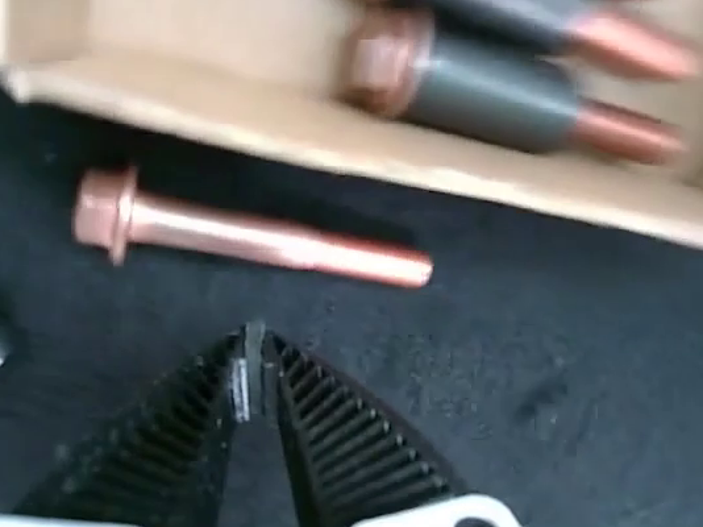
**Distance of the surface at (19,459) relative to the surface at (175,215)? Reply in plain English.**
Around 80 mm, point to point.

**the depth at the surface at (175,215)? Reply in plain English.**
The camera is 127 mm from the surface at (175,215).

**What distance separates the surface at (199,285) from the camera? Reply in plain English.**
I'd estimate 141 mm.

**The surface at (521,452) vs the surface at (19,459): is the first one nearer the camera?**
nope

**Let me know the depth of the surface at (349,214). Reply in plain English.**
That's 141 mm.

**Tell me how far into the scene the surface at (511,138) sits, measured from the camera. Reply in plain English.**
I'd say 134 mm.

